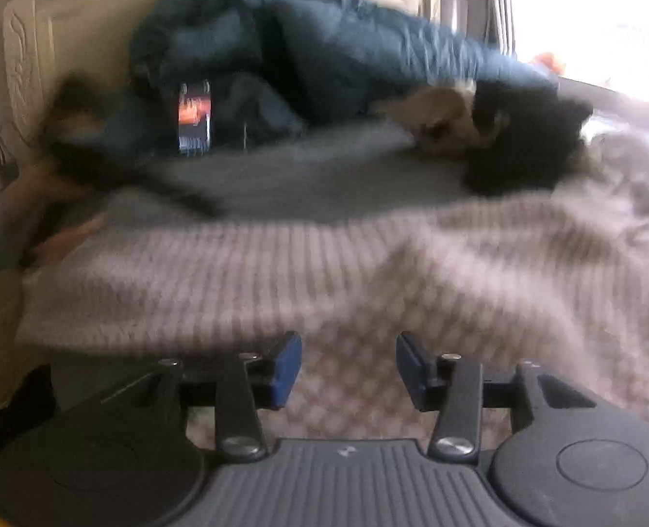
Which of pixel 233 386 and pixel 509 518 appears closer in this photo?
pixel 509 518

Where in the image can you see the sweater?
[389, 265]

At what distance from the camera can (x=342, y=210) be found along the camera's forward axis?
1.297 ft

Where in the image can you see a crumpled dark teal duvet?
(321, 52)

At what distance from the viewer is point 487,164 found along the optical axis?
0.430 m

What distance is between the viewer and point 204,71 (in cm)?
57.8

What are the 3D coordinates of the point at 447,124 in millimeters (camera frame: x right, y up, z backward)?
(170, 198, -465)

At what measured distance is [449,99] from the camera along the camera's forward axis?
1.448ft

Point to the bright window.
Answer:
[607, 18]

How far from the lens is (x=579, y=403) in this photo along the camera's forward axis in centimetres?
6.6

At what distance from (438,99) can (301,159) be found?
22.7cm

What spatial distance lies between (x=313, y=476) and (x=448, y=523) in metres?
0.023

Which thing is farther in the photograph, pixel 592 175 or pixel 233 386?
pixel 592 175

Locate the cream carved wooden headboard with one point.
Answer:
(25, 52)

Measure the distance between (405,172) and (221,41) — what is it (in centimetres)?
41.9

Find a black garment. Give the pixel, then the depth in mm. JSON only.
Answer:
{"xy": [529, 144], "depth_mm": 410}

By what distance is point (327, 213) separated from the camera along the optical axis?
39.2 cm

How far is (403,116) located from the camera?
1.567 ft

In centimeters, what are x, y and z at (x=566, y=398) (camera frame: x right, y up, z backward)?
(5.8, -3.2, -6.9)

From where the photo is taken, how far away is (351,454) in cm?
5.8

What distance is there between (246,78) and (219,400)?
0.651 m

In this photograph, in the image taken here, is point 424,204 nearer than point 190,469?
No
